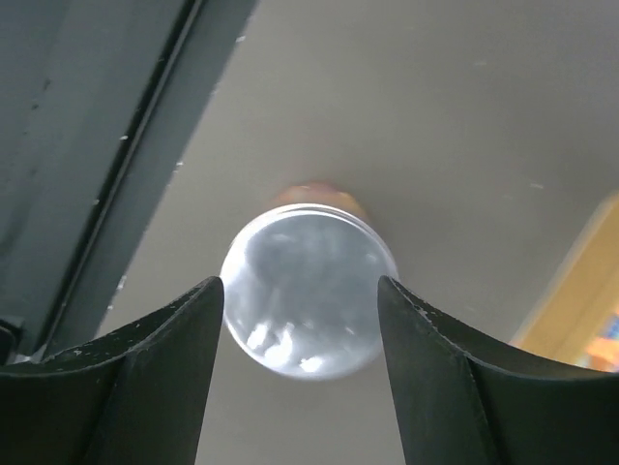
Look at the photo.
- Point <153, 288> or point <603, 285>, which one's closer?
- Point <603, 285>.
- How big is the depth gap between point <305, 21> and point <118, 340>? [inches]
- About 6.1 inches.
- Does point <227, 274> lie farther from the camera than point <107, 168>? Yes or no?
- No.
